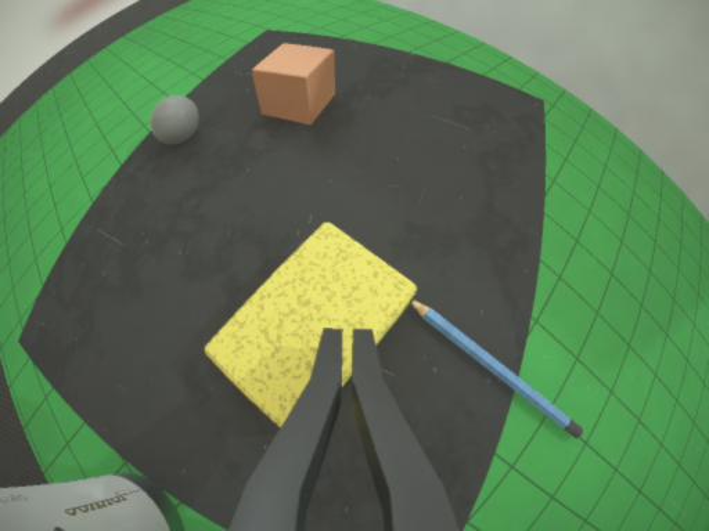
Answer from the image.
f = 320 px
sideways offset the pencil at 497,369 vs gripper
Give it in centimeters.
Maybe 7.7 cm right.
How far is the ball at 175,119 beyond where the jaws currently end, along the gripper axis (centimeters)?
12.2 cm.
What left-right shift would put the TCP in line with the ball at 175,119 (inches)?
Approximately 5.0 in left.
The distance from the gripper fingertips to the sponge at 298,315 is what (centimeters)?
Approximately 2.8 cm.
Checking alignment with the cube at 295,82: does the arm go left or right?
From what I can see, left.
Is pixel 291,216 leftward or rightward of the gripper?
Pixel 291,216? left.
